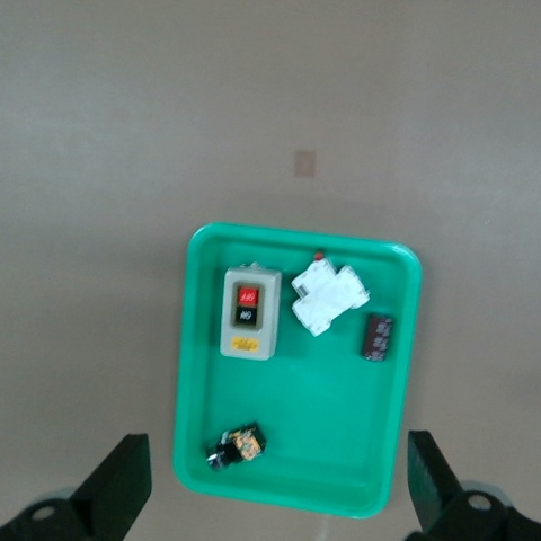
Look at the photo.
- If held right in front of the wrist camera, which would block more of the view, the switch box at (251, 287) or the green tray at (326, 406)?
= the green tray
- Which would take more copies to span the length of a table: the green tray at (326, 406) or the switch box at (251, 287)?
= the switch box
